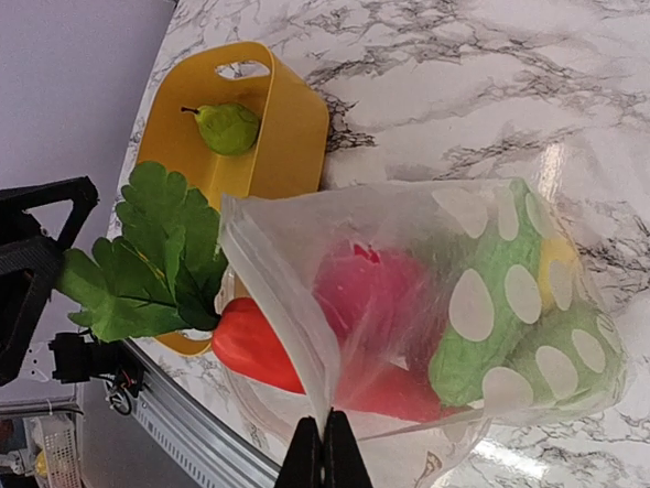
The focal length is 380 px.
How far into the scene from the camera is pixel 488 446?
11.11 inches

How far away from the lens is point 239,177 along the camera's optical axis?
471 mm

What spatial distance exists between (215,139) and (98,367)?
1.500 ft

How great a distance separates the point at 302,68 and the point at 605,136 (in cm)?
34.8

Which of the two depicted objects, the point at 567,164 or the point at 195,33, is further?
the point at 195,33

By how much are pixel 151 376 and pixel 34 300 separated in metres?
0.489

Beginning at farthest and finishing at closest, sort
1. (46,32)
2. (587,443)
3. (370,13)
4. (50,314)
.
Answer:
(50,314)
(46,32)
(370,13)
(587,443)

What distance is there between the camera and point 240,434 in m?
0.437

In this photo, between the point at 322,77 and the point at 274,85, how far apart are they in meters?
0.137

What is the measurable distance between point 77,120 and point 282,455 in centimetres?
71.4

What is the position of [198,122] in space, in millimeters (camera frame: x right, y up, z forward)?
(-153, 148, 431)

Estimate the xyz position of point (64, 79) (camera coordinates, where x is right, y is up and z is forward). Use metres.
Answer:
(-0.516, 0.327, 0.584)

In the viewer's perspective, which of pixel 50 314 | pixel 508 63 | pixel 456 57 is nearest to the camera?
pixel 508 63

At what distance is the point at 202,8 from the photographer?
1.959 feet

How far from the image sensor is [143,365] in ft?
1.877

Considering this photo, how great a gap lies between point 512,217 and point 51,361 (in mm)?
662

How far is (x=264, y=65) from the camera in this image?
1.221 feet

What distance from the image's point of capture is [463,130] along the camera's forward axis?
1.067 feet

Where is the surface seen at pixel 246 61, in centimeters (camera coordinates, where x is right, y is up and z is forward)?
(-8.3, 19.6, 37.1)

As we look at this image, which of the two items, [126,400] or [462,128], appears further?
[126,400]

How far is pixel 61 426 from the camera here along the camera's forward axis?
2.353 feet

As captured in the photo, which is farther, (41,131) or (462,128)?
(41,131)

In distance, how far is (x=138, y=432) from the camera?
1.890 feet
